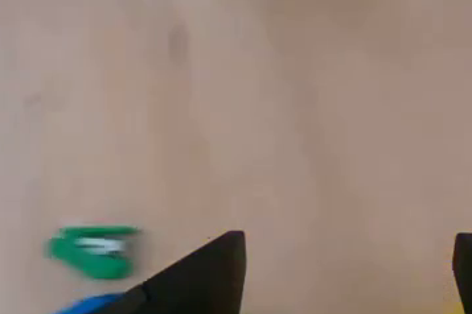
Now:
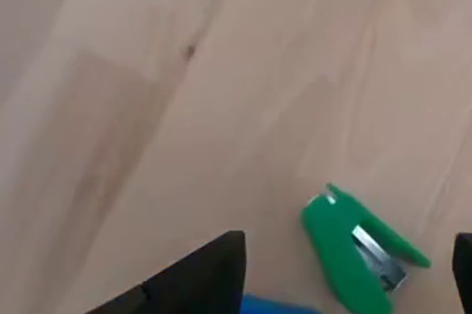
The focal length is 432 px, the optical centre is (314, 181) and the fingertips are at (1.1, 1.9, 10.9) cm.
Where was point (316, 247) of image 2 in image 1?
[70, 263]
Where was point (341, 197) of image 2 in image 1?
[68, 231]
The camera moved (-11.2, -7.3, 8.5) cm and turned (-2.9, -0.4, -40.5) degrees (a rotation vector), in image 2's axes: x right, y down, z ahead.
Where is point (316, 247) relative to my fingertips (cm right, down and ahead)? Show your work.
Match in image 1: (70, 263)
Lens distortion: small
Without the rotation = (70, 263) rotated by (2.9, 0.4, 40.5) degrees = (86, 66)
Parallax in x = 86 - 316 = -230 px
Pixels from centre = 86 - 314 = -228 px
Depth = (focal length × move right - pixels from centre × move ahead) / parallax = (432 × (-11.2) - (-228) × 8.5) / (-230) = (-4838.4 - (-1938)) / (-230) = -2900.4 / (-230) = 12.6 cm
Right of the camera = (x - centre x) × depth / focal length = (316 - 314) × 12.6 / 432 = 0.1 cm
Down from the camera = (y - centre y) × depth / focal length = (247 - 181) × 12.6 / 432 = 1.9 cm
Offset = (right, down, depth) - fingertips = (0.1, 1.9, 12.6) - (1.1, 1.9, 10.9) = (-1.0, 0.0, 1.7) cm
If I closed now, would that point be between the fingertips? no
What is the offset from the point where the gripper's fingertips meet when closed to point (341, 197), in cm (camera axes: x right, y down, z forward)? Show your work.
Match in image 1: (68, 231)
Lens distortion: small
Without the rotation = (68, 231) rotated by (2.9, 0.4, 40.5) degrees = (104, 40)
Parallax in x = 104 - 341 = -237 px
Pixels from centre = 104 - 314 = -210 px
Depth = (focal length × move right - pixels from centre × move ahead) / parallax = (432 × (-11.2) - (-210) × 8.5) / (-237) = (-4838.4 - (-1785)) / (-237) = -3053.4 / (-237) = 12.9 cm
Right of the camera = (x - centre x) × depth / focal length = (341 - 314) × 12.9 / 432 = 0.8 cm
Down from the camera = (y - centre y) × depth / focal length = (197 - 181) × 12.9 / 432 = 0.5 cm
Offset = (right, down, depth) - fingertips = (0.8, 0.5, 12.9) - (1.1, 1.9, 10.9) = (-0.3, -1.4, 2.0) cm
If I closed now, would that point be between the fingertips? no
